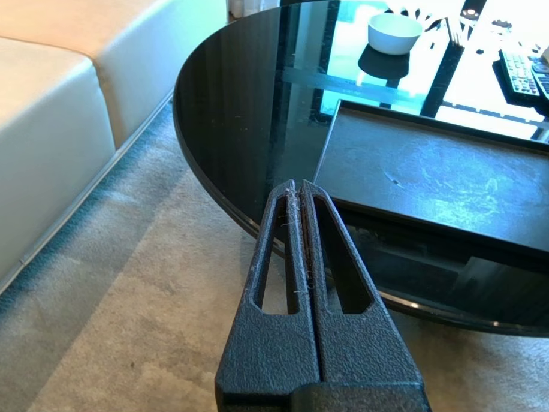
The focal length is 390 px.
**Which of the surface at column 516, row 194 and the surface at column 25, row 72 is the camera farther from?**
Between the surface at column 516, row 194 and the surface at column 25, row 72, the more distant from the lens is the surface at column 25, row 72.

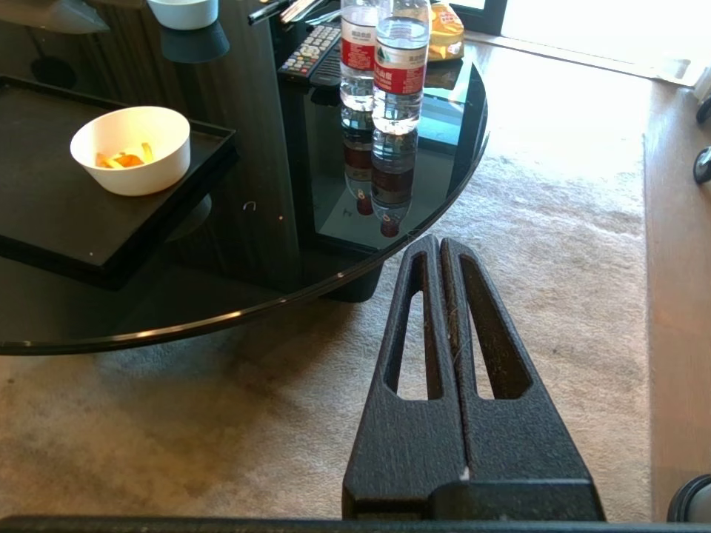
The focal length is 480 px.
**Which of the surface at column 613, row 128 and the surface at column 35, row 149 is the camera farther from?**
Between the surface at column 613, row 128 and the surface at column 35, row 149, the more distant from the lens is the surface at column 613, row 128.

